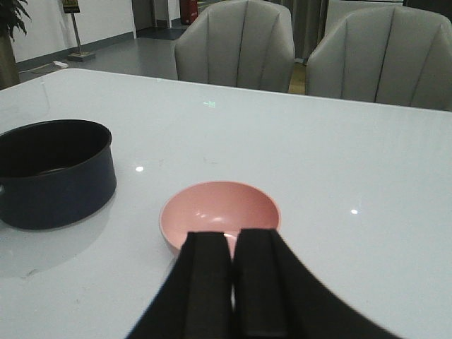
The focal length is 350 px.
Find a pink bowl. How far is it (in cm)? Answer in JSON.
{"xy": [219, 207], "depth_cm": 43.9}
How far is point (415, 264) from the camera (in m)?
0.398
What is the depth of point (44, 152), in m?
0.547
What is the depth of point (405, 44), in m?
1.123
